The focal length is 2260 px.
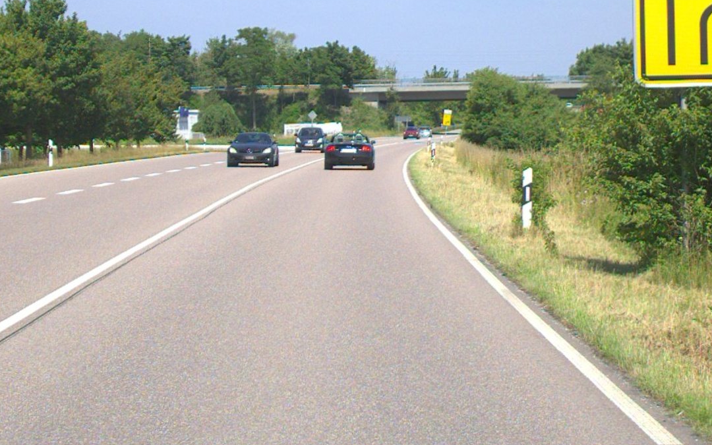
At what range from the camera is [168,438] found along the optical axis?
10983 mm

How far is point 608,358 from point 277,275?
26.3 feet

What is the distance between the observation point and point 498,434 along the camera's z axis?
1126 cm

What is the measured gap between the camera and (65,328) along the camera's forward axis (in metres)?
16.6

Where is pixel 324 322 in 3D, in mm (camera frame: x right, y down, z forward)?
(-246, 764, 17376)

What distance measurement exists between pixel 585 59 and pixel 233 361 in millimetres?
9095

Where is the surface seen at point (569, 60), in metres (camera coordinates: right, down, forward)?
(2.19, -1.66, 23.23)

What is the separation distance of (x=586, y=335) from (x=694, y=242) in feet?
19.9

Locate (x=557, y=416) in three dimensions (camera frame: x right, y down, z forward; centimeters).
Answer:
(106, 101, 1192)

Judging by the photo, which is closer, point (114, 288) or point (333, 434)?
point (333, 434)

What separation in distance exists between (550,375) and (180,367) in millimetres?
2294

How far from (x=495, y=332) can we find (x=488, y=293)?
3.82 m

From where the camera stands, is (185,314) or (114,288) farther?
(114,288)

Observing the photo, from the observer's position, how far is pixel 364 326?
56.3 feet

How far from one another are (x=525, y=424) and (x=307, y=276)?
35.3 feet

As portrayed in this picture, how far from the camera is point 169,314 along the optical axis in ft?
59.1

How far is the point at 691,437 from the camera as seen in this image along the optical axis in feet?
36.7

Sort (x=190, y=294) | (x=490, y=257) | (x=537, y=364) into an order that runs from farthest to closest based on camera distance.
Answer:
(x=490, y=257) → (x=190, y=294) → (x=537, y=364)

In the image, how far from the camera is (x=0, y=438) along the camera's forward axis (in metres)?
10.9

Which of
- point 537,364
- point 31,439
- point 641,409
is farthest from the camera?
point 537,364

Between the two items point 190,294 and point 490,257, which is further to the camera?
point 490,257

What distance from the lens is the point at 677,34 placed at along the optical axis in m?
22.8

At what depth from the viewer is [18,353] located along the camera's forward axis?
14.8 metres
